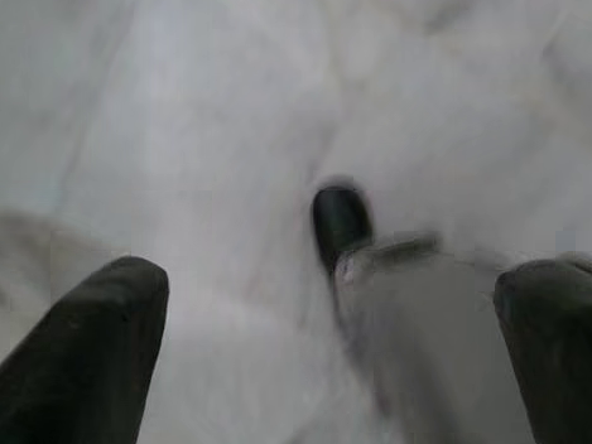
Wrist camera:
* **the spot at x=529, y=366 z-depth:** 0.08 meters
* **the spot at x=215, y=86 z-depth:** 0.62 meters
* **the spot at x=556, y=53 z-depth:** 0.62 meters
